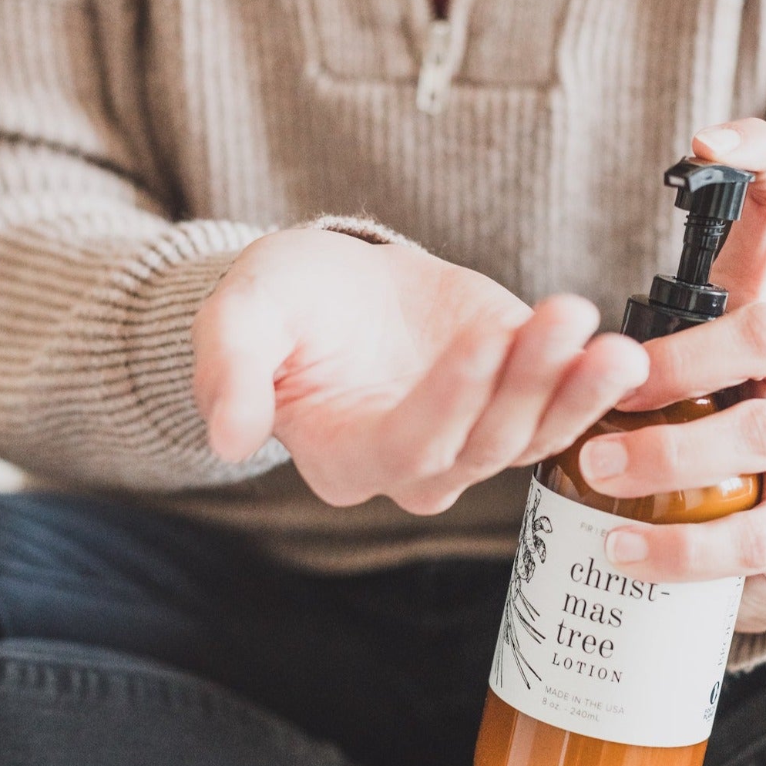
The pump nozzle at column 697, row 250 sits 0.452 meters from the camera.
